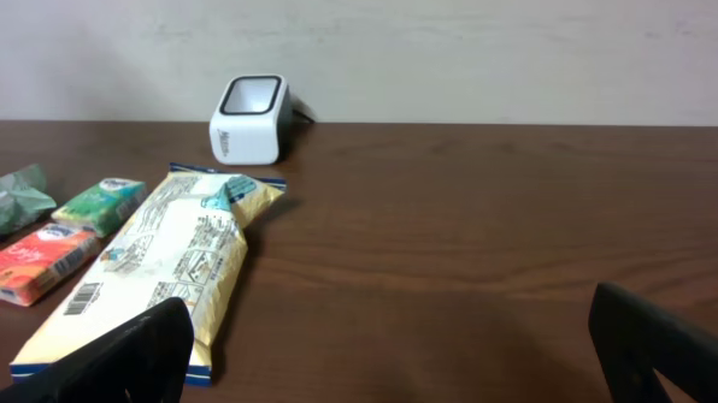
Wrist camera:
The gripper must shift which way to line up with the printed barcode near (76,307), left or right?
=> Left.
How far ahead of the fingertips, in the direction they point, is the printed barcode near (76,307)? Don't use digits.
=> Six inches.
